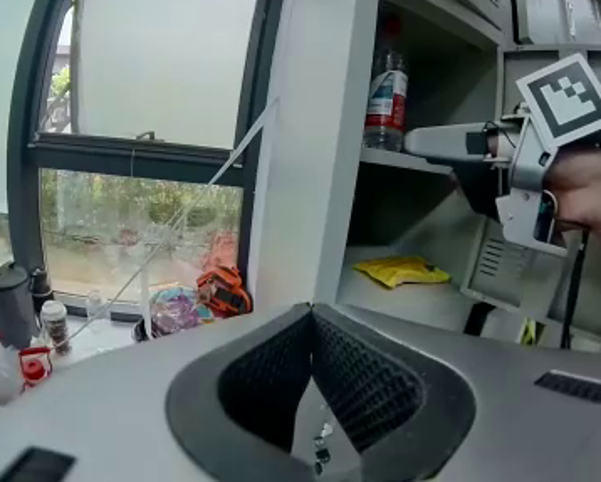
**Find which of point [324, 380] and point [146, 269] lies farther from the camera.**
Point [146, 269]

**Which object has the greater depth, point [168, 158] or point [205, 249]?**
Point [205, 249]

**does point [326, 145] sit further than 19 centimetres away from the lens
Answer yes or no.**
Yes

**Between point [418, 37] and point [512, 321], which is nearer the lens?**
Point [418, 37]

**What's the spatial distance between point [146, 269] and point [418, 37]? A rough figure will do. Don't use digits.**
Eighty-four centimetres

